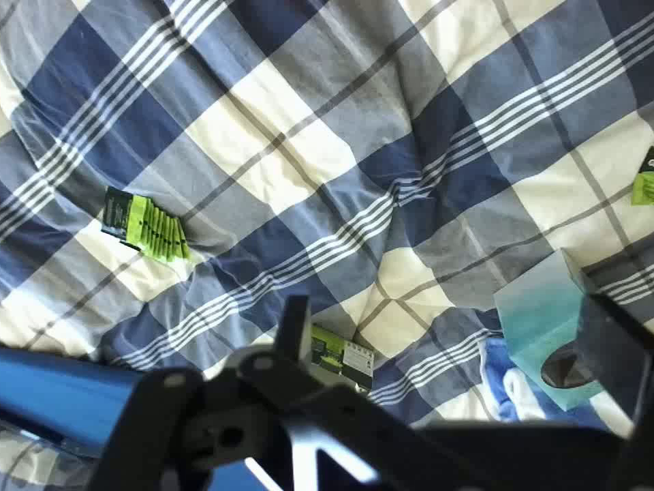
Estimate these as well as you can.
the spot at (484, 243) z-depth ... 64 centimetres
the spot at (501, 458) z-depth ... 9 centimetres
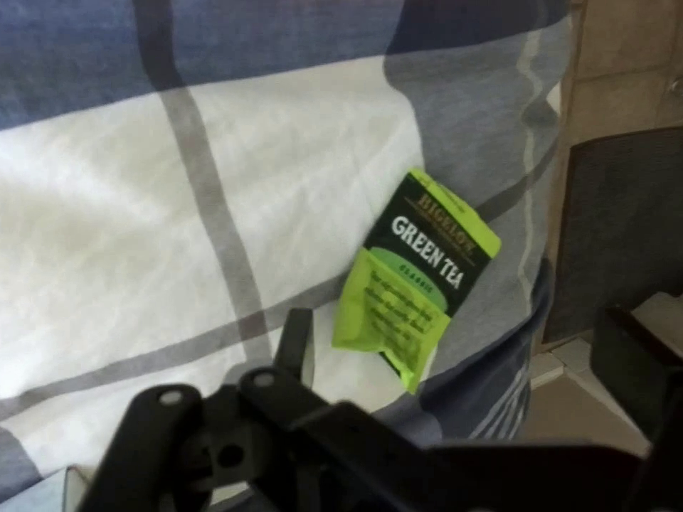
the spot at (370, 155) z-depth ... 18 centimetres
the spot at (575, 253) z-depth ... 136 centimetres
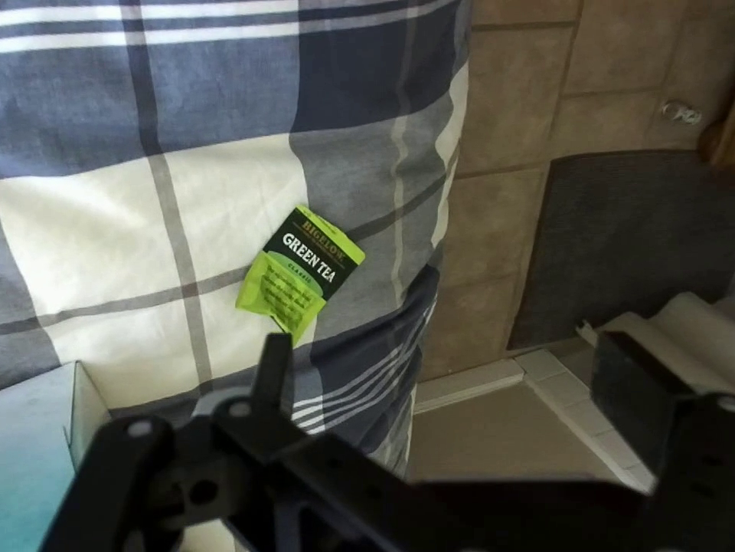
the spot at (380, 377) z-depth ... 46 centimetres
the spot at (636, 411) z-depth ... 14 centimetres
